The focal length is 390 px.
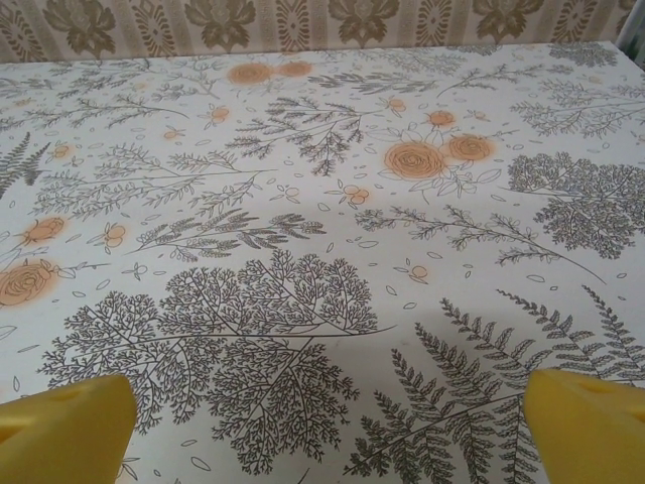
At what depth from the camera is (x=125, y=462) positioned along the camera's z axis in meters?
0.151

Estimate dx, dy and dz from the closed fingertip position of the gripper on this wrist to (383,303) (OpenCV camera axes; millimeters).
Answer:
(27, -5, 100)

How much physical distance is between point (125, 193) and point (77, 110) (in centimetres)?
12.8

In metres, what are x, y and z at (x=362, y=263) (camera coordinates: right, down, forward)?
(0.020, 0.012, 0.210)

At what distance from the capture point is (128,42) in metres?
0.410

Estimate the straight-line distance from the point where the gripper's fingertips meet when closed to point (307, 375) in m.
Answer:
0.082

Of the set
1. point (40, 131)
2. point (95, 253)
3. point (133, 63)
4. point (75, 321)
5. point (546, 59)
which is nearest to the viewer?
point (75, 321)

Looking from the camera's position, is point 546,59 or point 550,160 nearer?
point 550,160

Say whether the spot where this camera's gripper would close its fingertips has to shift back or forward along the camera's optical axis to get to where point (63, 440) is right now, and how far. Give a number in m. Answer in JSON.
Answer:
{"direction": "back", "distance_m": 0.023}

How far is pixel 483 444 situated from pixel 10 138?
14.62 inches

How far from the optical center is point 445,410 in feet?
0.525

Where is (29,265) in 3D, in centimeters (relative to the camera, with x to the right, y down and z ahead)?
(-16.5, 1.3, 21.6)

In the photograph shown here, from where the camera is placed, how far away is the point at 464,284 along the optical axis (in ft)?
0.654

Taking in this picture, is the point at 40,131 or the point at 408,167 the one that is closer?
the point at 408,167

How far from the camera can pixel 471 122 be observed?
292 mm

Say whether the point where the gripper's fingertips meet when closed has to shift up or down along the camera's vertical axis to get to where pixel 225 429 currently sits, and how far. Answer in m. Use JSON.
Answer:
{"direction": "down", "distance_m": 0.040}

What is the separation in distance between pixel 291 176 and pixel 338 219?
0.161 feet

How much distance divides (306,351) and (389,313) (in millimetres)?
44

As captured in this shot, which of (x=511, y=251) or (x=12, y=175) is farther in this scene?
(x=12, y=175)

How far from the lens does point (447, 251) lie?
0.213 metres

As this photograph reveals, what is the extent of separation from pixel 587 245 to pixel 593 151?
9.1 centimetres

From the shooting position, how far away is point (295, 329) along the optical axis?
0.611 feet

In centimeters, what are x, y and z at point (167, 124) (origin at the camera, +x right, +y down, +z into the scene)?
(-12.2, -9.1, 30.4)

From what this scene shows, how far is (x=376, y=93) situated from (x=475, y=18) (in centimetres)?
16.6

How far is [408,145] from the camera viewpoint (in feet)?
0.904

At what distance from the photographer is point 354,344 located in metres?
0.180

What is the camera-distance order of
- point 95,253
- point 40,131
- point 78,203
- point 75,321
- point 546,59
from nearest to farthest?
1. point 75,321
2. point 95,253
3. point 78,203
4. point 40,131
5. point 546,59
